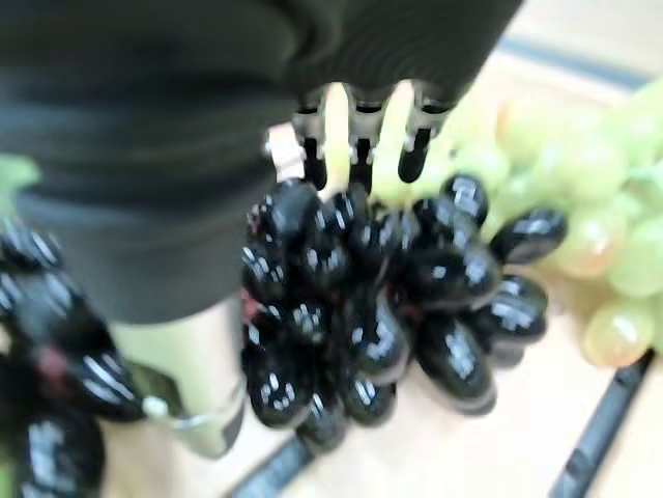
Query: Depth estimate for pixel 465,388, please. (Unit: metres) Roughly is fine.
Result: 0.12 metres.
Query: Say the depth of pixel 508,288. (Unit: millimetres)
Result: 132 millimetres.
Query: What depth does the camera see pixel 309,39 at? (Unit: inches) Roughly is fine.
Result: 2 inches.
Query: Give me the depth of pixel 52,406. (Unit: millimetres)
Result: 123 millimetres.
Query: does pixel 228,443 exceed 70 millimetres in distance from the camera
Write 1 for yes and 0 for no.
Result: 1
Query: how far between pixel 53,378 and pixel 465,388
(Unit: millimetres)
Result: 152 millimetres.
